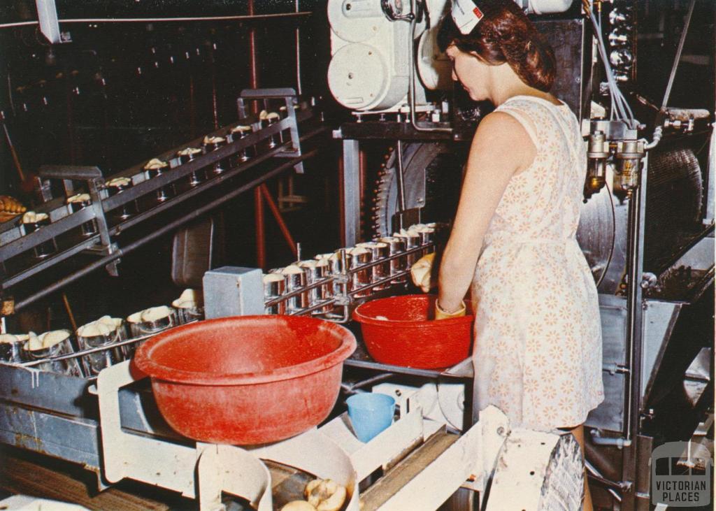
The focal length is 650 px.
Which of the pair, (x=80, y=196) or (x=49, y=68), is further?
(x=49, y=68)

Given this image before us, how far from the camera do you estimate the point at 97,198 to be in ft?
9.11

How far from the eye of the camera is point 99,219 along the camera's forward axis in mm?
2809

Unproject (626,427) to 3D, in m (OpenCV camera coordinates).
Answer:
(1.10, 0.71, 2.68)

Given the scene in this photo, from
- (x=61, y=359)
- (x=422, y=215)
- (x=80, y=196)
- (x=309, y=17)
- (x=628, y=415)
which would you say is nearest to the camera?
(x=61, y=359)

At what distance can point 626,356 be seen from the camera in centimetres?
264

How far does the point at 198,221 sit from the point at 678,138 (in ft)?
9.29

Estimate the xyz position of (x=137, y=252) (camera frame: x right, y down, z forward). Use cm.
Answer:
(-233, -4, 690)

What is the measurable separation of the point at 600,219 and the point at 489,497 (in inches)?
68.9

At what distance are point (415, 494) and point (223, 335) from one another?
55 centimetres

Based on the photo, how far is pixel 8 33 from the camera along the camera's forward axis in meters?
6.21

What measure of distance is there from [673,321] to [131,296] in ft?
17.2

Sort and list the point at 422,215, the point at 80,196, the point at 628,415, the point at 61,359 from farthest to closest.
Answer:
the point at 422,215
the point at 80,196
the point at 628,415
the point at 61,359

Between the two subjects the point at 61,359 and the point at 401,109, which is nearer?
the point at 61,359

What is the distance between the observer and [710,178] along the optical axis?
4.14 meters

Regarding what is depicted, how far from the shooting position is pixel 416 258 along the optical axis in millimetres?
3014

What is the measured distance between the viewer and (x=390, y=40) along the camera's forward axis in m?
2.62

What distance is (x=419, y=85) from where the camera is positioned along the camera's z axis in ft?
8.90

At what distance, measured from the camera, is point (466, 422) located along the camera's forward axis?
7.60 ft

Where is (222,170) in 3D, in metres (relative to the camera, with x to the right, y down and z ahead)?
(-0.73, -0.46, 3.50)

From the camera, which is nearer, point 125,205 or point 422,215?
point 125,205

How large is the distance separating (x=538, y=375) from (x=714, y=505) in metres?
0.53

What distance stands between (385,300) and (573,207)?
64 centimetres
